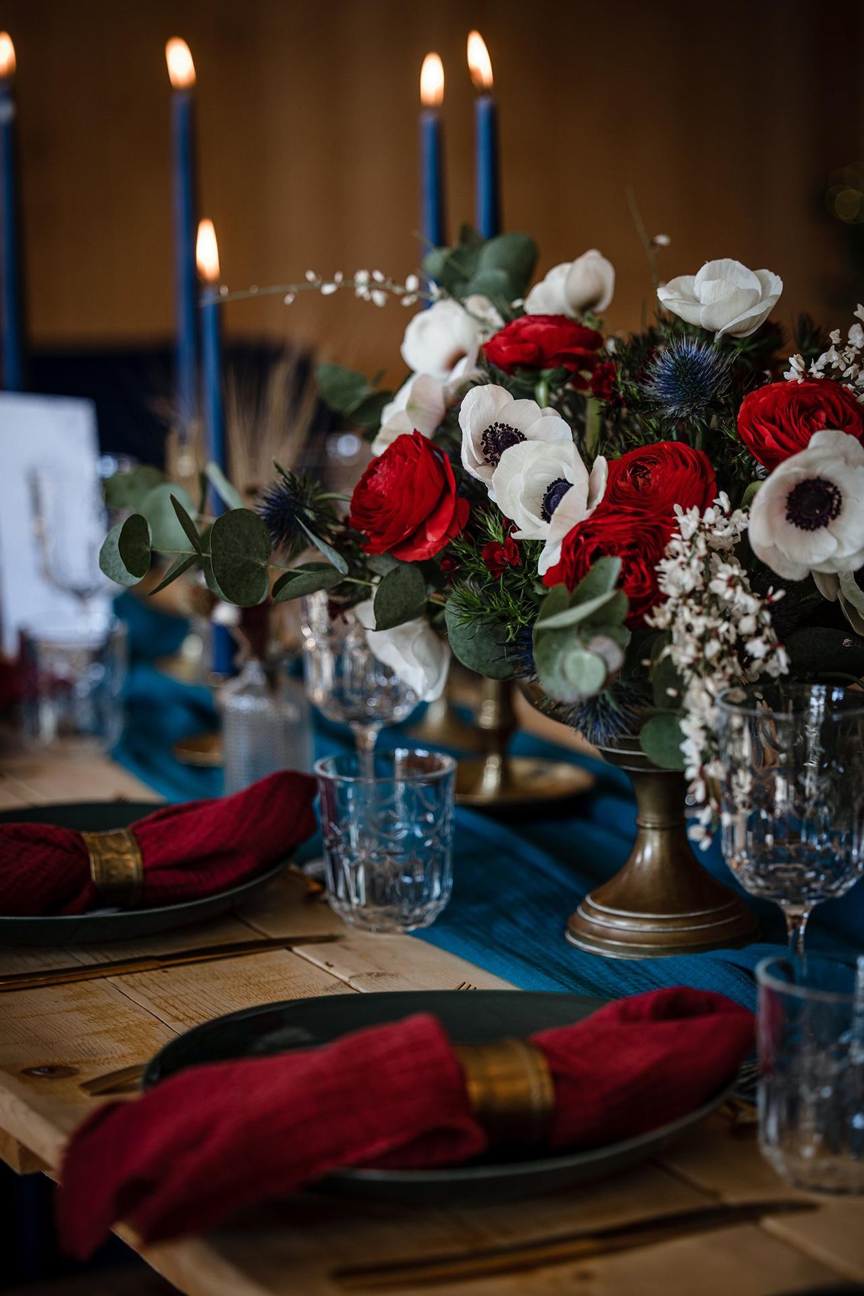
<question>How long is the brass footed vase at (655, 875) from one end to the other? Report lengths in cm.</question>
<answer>15.6</answer>
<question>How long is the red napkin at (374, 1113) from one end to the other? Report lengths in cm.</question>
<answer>27.7</answer>
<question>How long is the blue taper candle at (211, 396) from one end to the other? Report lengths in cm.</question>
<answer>30.1</answer>
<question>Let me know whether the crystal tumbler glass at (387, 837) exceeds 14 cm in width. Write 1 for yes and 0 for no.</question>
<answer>0</answer>
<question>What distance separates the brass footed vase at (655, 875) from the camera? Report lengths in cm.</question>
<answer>120.3</answer>
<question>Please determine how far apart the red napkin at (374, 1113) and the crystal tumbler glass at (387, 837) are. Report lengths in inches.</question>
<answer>12.4</answer>
